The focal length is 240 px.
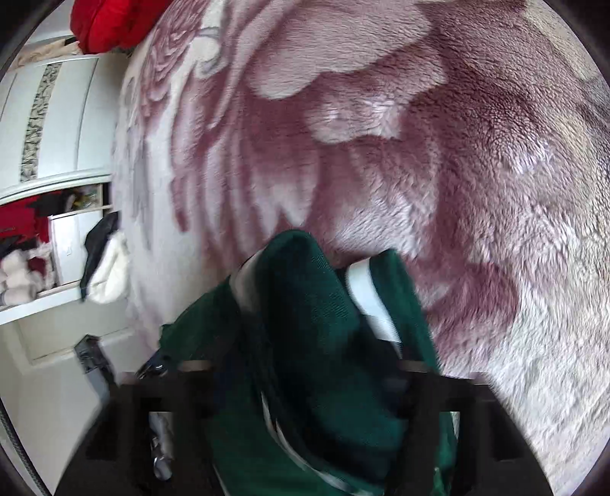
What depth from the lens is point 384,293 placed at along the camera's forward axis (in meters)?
0.10

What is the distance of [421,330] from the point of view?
0.321 feet

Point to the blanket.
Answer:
(419, 152)

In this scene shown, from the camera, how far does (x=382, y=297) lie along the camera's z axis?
0.10m

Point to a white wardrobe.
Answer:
[57,133]
